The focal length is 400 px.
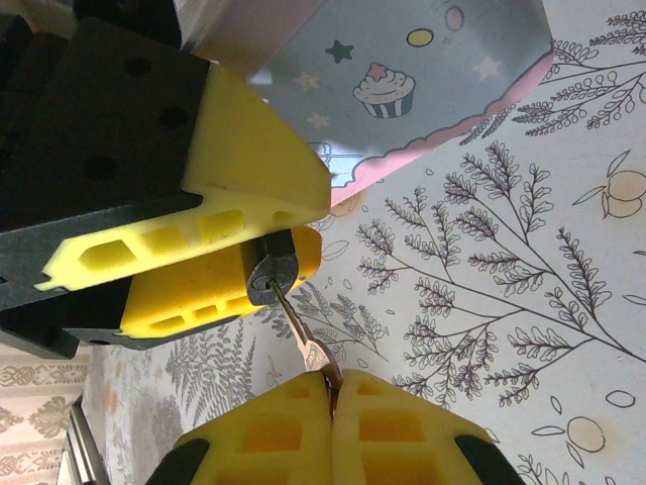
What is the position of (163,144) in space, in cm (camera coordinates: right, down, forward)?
(-2.9, -1.7, 7.0)

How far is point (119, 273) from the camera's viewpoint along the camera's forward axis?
8.0 cm

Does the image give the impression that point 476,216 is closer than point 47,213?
No

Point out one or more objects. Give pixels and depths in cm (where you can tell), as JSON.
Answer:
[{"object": "key", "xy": [300, 330]}, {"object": "dark padlock", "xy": [274, 275], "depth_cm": 10.5}]

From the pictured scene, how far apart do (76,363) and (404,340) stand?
709mm

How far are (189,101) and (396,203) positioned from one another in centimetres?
11.5

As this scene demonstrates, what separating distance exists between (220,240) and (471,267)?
0.09m

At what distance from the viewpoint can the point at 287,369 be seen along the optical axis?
8.51 inches

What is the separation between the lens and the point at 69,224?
2.45 inches

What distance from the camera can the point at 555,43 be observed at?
13.0 centimetres

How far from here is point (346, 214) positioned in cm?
19.8

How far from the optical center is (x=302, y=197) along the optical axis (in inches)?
3.49

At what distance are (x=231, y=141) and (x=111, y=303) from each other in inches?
2.84

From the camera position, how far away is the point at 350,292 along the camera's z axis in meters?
0.19

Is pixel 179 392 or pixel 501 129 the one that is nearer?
pixel 501 129

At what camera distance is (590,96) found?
119mm

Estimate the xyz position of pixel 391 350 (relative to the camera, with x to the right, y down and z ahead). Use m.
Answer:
(0.027, 0.045, 0.163)
